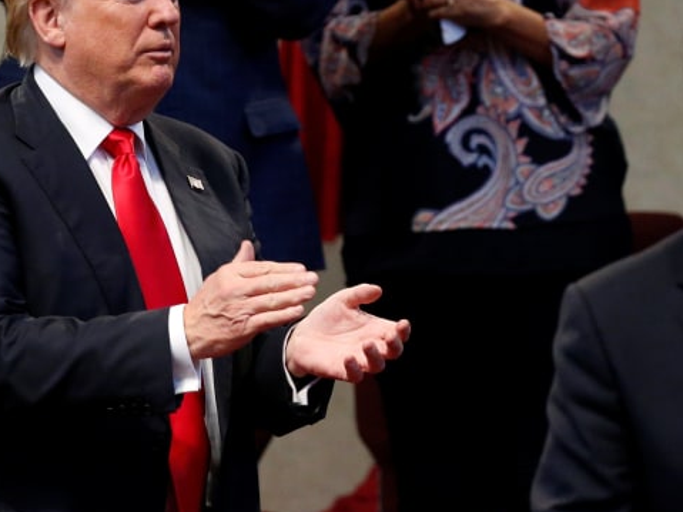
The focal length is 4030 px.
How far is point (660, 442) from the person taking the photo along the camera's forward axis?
5.59 meters

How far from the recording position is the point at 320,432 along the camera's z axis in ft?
35.3

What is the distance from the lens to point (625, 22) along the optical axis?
7829 millimetres

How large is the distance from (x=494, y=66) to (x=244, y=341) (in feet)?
8.32

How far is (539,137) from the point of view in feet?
25.0

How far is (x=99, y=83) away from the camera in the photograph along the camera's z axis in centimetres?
576

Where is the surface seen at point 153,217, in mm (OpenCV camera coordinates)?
(-267, -55, 5724)

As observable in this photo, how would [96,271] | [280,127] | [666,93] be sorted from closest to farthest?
[96,271]
[280,127]
[666,93]

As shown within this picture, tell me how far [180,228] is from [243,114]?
1.28 metres

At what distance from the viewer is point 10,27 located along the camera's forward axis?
19.4 ft

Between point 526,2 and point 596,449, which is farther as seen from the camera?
point 526,2

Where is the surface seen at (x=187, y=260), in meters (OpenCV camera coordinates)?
(-0.22, 0.01, 5.81)

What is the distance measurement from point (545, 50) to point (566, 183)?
0.84 ft

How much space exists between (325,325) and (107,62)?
1.94ft

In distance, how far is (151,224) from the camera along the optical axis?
570cm

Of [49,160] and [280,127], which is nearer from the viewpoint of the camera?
[49,160]

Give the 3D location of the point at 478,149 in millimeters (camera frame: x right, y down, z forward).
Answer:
(258, -202, 7589)

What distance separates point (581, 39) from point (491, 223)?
0.42 m

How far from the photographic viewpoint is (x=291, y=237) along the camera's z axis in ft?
23.5

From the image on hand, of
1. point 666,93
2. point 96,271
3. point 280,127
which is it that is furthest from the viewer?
point 666,93

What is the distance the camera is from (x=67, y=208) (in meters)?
5.55

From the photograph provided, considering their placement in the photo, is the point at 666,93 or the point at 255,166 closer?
the point at 255,166

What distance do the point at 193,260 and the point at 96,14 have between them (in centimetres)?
38
